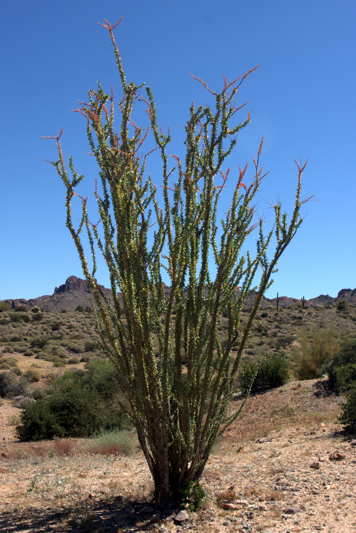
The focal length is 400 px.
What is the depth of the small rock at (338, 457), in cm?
637.5
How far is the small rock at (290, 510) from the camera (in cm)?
453.9
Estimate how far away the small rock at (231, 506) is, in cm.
470.3
